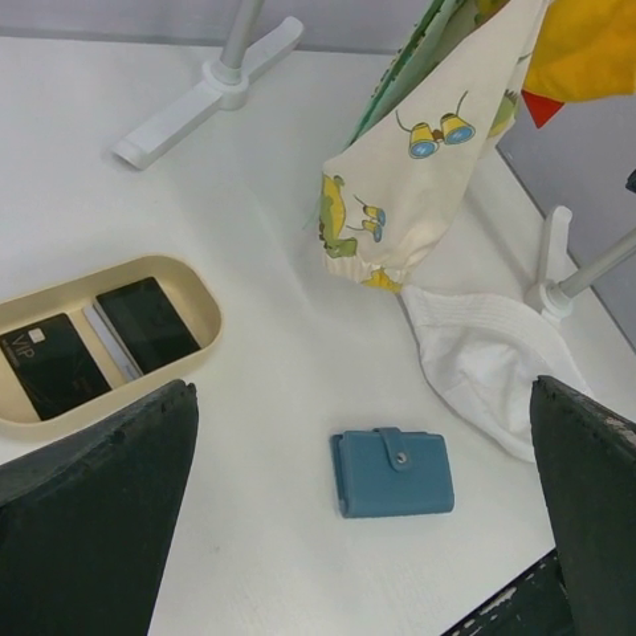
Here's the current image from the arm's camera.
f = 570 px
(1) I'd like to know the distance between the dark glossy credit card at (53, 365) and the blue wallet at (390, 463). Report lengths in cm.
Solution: 28.4
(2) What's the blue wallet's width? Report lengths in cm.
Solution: 7.5
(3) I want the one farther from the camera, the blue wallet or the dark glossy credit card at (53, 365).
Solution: blue wallet
